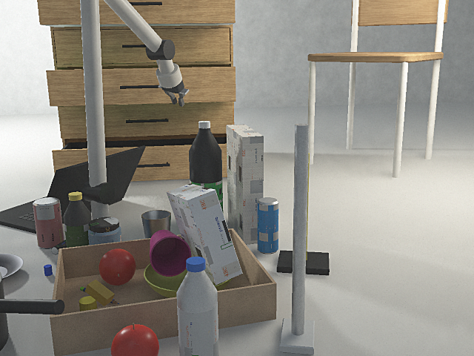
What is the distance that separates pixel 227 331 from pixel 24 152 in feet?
6.25

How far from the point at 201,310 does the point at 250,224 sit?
53.6 cm

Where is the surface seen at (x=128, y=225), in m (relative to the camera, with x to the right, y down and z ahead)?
(-0.315, 0.139, 1.449)

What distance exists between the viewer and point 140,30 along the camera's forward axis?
1357 mm

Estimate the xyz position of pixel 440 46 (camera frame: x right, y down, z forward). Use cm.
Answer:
(84.7, -54.8, 207.6)

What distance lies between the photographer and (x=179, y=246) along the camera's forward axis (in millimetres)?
1094

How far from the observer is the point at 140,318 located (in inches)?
34.28

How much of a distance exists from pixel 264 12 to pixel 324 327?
3295 millimetres

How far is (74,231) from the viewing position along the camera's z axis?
1.16 metres

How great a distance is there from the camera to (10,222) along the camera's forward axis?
145.7cm

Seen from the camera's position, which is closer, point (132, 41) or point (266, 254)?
point (266, 254)

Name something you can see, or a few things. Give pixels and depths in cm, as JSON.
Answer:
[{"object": "block", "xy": [99, 292], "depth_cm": 96.8}, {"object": "box", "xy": [205, 230], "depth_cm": 92.4}]

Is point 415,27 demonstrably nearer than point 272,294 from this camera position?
No

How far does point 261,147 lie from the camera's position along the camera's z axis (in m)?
1.24

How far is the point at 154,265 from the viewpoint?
3.346 ft

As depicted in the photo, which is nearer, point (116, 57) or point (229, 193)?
point (229, 193)

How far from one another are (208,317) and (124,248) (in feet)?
1.39

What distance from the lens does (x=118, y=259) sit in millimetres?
1053
